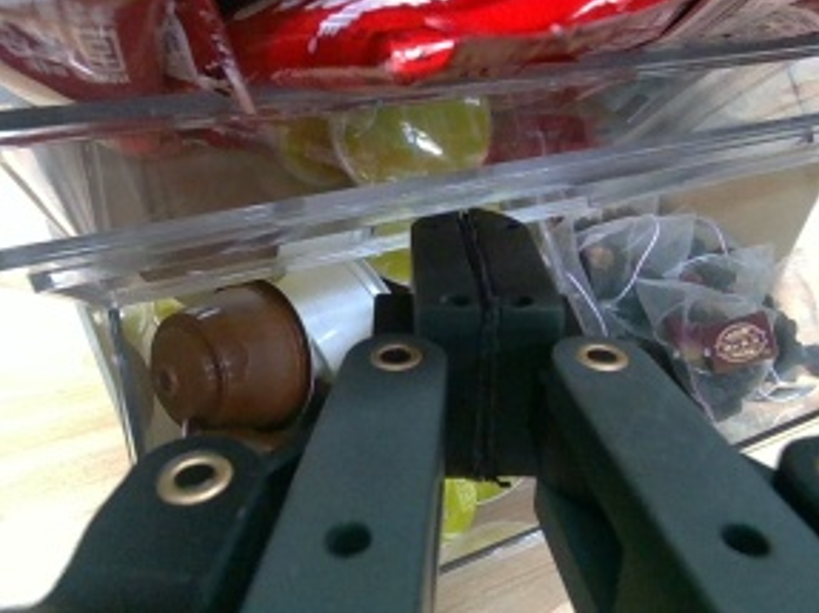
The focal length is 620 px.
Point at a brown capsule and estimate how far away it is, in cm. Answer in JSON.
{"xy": [232, 357], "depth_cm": 17.8}
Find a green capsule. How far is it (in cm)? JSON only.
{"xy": [409, 135], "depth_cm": 17.8}
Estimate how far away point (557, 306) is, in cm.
8.8
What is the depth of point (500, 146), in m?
0.185
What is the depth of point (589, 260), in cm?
22.7
